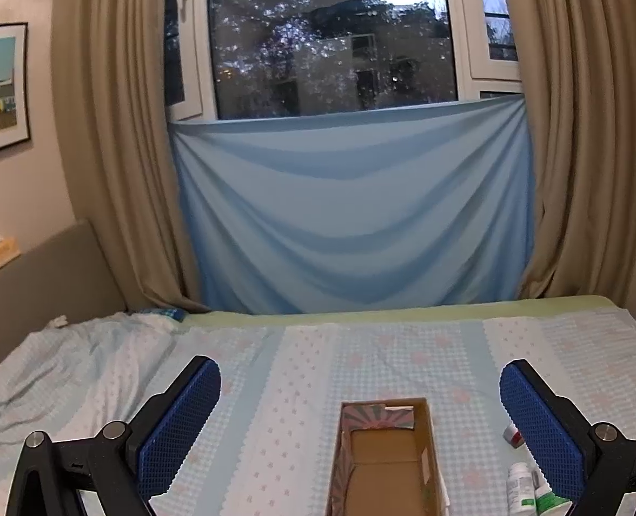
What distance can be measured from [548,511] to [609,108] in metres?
1.120

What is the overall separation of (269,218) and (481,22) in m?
0.978

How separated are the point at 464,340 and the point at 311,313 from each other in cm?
56.1

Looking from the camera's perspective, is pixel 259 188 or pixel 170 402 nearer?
pixel 170 402

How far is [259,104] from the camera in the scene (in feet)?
3.322

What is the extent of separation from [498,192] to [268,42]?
2.940ft

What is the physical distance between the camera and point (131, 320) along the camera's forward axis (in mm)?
1119

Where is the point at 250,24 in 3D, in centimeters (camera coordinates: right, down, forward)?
(-25.7, -79.2, 90.7)

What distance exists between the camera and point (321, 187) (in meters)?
1.051

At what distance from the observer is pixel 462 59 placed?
2.736 ft

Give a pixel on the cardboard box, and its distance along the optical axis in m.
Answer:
[382,481], 0.516 m

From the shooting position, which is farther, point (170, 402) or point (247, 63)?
point (247, 63)

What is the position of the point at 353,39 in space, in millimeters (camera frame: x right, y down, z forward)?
(88, -695, 885)

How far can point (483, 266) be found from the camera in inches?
39.88

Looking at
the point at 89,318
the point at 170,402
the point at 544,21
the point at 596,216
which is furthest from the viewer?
the point at 89,318

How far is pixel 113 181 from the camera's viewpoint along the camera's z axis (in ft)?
3.095

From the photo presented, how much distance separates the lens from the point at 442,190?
3.176 feet

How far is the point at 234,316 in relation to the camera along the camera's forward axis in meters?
1.225
